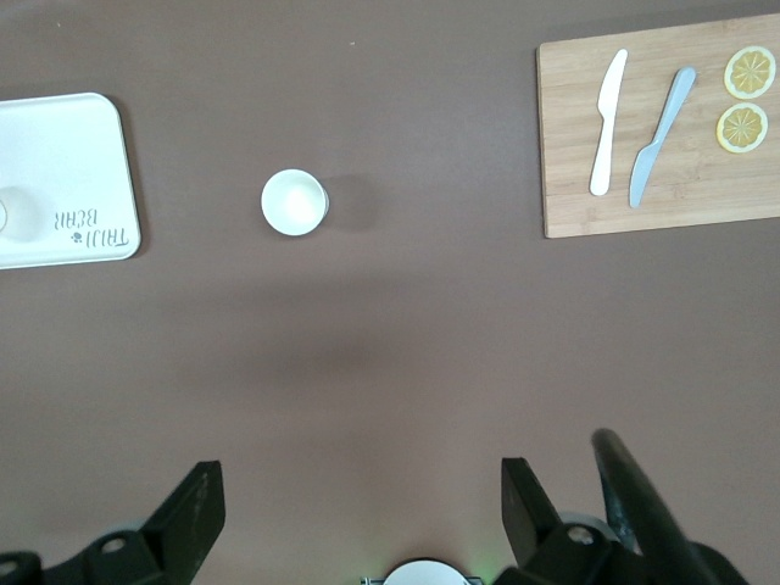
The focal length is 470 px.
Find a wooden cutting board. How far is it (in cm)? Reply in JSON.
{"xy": [683, 171], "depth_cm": 59.2}
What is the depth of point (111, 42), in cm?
61.0
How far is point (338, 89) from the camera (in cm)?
60.8
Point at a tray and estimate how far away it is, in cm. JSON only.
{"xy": [61, 184], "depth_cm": 64.7}
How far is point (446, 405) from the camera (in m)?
0.680
